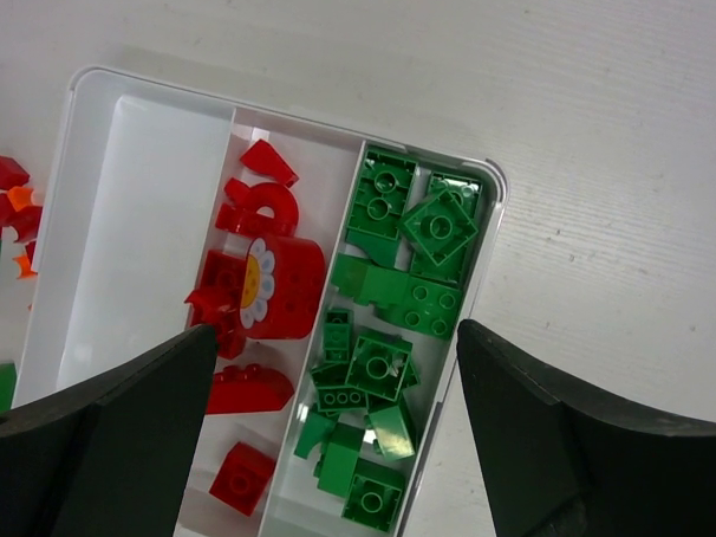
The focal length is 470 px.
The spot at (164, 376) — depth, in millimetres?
108 mm
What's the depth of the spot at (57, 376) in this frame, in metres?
0.334 m
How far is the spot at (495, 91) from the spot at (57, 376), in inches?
14.3 in
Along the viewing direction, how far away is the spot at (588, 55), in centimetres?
28.9 cm
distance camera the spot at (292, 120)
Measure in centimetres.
26.7 cm
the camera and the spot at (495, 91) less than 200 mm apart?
no
